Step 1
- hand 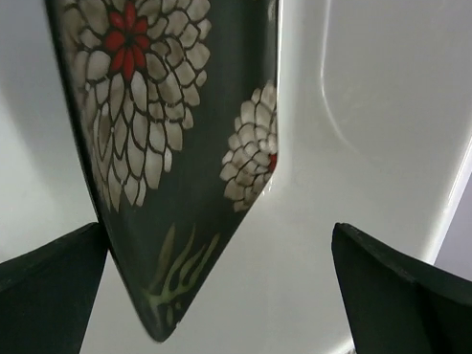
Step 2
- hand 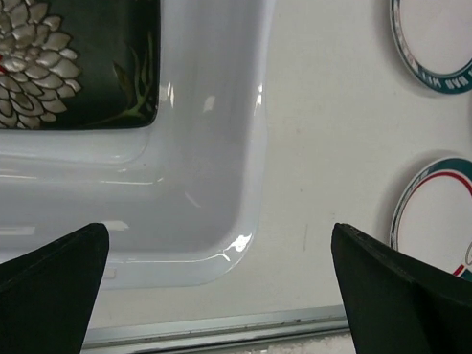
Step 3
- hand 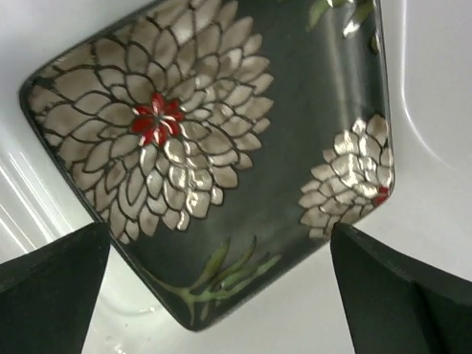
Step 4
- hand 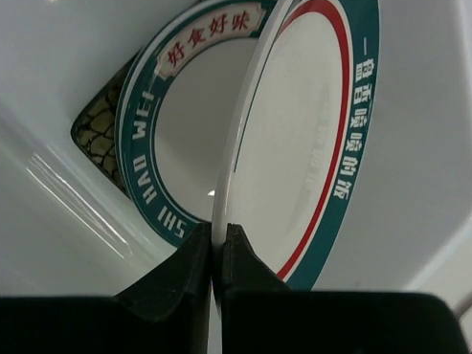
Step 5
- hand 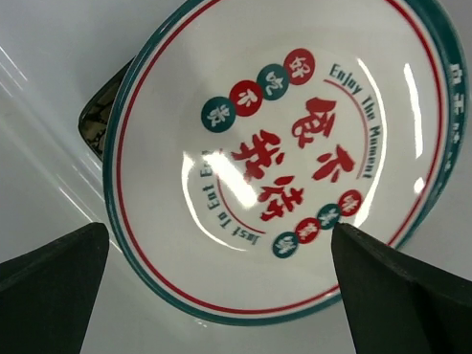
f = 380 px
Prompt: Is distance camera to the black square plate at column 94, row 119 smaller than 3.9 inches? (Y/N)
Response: N

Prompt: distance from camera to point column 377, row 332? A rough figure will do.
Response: 4 inches

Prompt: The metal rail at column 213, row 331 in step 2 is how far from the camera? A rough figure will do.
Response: 16 inches

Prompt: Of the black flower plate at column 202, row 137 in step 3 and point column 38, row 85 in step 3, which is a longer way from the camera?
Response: the black flower plate at column 202, row 137 in step 3

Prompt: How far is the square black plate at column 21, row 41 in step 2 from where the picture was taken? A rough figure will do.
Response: 12 inches

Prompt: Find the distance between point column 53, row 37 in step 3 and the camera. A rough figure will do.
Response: 6 inches

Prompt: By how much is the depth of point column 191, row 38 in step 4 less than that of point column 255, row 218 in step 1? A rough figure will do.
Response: 3 inches

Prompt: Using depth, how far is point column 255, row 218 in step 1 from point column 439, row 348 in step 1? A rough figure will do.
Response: 10 inches

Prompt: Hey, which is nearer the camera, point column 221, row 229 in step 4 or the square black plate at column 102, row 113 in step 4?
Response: point column 221, row 229 in step 4

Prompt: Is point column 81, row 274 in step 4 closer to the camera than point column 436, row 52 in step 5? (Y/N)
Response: N

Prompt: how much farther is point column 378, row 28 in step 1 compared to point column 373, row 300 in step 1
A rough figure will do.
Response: 4 inches

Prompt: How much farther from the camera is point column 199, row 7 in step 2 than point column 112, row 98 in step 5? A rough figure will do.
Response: 6 inches

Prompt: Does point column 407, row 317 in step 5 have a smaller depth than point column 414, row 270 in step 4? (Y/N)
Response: Y

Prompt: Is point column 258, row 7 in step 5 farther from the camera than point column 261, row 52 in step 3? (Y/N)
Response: N

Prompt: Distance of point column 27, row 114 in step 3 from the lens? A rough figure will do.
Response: 6 inches

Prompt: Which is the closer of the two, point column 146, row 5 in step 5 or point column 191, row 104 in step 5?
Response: point column 191, row 104 in step 5

